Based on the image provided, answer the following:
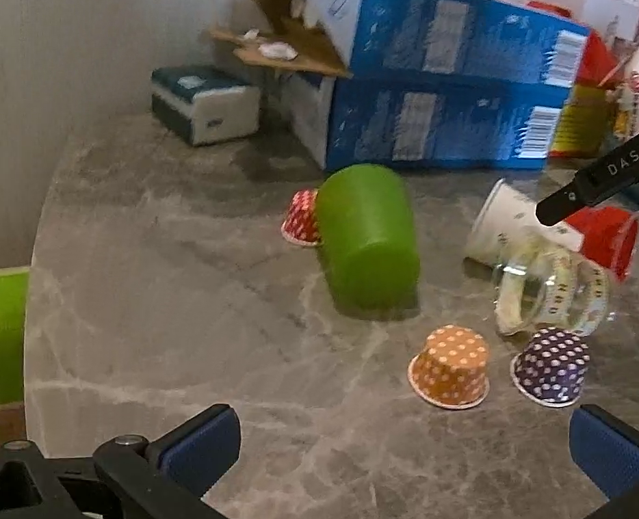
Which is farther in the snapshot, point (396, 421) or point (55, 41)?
point (55, 41)

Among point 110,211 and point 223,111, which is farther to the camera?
point 223,111

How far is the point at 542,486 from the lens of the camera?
228mm

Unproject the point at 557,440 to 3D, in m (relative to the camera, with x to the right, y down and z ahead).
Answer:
(0.134, 0.103, 0.255)

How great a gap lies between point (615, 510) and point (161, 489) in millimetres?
74

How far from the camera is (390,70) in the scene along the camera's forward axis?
467 millimetres

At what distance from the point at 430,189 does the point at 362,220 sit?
0.692 feet

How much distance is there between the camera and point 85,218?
0.414 m

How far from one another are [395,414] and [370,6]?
13.74 inches

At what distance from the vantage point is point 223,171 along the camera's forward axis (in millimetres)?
504

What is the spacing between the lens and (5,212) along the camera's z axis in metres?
0.635

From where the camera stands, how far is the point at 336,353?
30.5 cm

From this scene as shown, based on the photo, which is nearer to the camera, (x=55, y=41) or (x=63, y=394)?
(x=63, y=394)

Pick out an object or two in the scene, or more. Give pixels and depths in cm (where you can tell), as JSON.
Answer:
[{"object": "clear glass", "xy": [548, 293]}, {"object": "green cup", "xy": [370, 238], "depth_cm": 31.7}, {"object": "red cup", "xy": [613, 231], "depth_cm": 34.7}, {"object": "tissue pack", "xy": [202, 102], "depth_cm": 53.0}]

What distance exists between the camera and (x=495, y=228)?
1.185 feet

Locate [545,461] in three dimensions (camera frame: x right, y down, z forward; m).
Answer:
(0.120, 0.110, 0.242)

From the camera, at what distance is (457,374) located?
0.264m

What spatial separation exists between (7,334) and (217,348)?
0.200 metres
